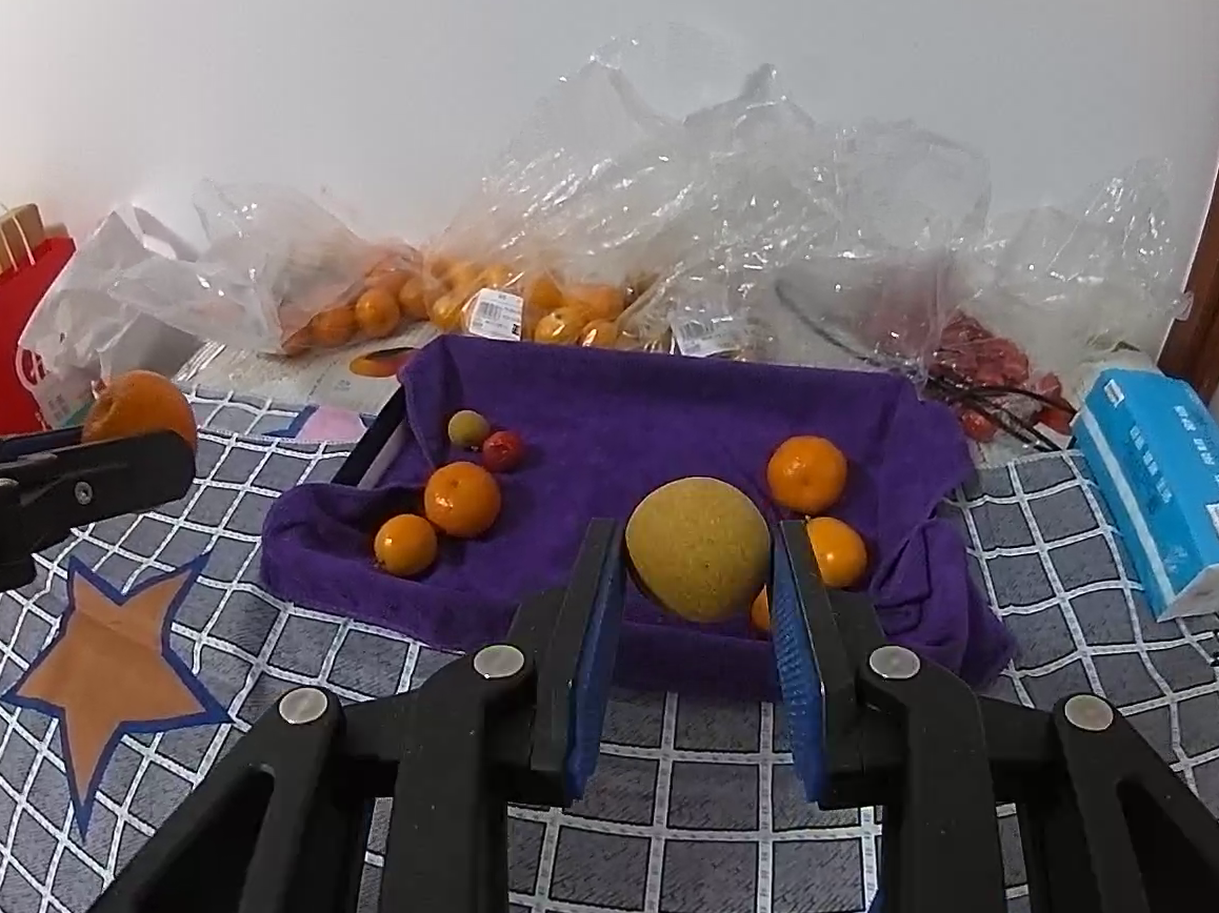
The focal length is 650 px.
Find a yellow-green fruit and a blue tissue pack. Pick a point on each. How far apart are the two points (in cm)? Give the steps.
Yellow-green fruit: at (698, 540), depth: about 10.7 cm
Blue tissue pack: at (1201, 540), depth: about 25.0 cm
Difference in the image plane: about 26.4 cm
Depth difference = 25.0 - 10.7 = 14.3 cm
Distance = sqrt(difference in the image plane^2 + depth difference^2) = sqrt(26.4^2 + 14.3^2) = 30.0 cm
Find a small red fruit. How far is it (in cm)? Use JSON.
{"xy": [500, 454], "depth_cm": 36.3}
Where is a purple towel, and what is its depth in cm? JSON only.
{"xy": [611, 425], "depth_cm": 40.9}
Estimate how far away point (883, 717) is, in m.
0.070
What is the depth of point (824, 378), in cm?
40.5
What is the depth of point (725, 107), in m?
0.465
